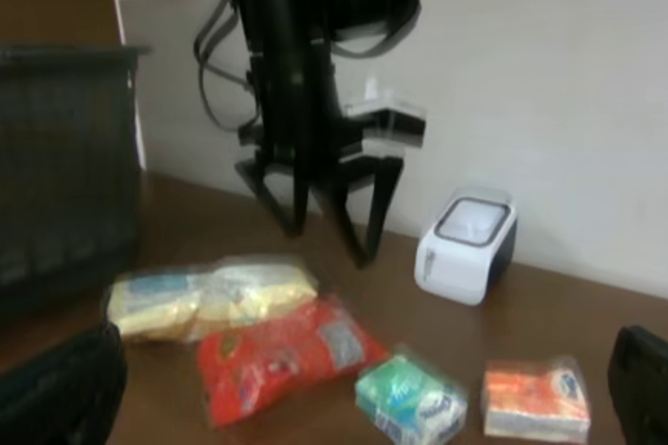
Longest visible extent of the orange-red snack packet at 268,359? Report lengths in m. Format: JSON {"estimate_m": 0.139}
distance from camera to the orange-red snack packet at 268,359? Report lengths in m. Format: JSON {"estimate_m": 0.414}
